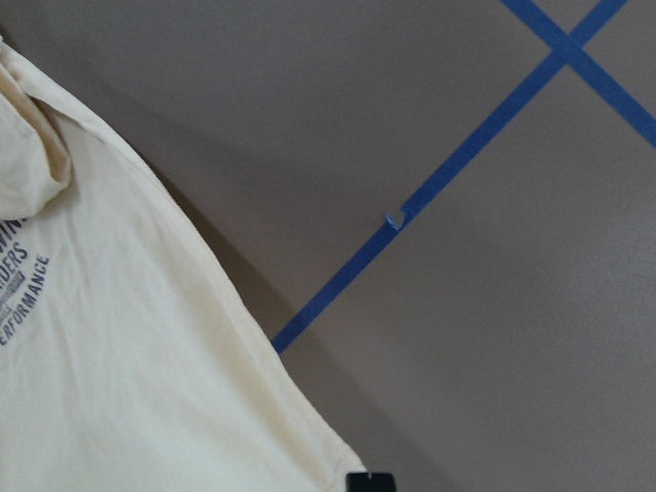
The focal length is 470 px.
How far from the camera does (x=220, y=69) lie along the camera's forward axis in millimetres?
279

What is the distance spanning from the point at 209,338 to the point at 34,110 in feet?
0.593

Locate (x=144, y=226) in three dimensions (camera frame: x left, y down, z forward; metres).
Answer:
(0.114, -0.011, 0.291)

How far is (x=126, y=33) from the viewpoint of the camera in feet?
0.937

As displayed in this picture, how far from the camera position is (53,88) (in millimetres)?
291

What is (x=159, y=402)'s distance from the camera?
275 mm

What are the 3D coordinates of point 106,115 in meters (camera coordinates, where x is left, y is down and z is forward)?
(0.139, -0.080, 0.295)

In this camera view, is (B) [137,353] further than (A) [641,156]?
Yes

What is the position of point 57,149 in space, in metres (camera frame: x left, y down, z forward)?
(0.168, -0.059, 0.294)

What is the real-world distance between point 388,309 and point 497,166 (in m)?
0.101

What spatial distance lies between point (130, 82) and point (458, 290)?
23.3 cm

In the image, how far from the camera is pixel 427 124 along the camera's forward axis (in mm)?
263

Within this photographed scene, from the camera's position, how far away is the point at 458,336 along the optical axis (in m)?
0.276

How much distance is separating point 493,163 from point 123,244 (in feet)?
0.736

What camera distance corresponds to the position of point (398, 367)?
0.285 meters

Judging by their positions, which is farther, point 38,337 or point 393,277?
point 38,337

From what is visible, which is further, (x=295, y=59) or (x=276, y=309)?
(x=276, y=309)

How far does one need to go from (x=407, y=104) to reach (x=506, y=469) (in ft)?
0.732

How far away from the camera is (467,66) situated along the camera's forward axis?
255 millimetres

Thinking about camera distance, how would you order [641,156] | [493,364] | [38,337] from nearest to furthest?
[641,156], [493,364], [38,337]

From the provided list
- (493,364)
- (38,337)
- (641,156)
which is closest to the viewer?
(641,156)

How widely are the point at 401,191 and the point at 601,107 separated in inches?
4.36

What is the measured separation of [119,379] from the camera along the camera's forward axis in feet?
0.947
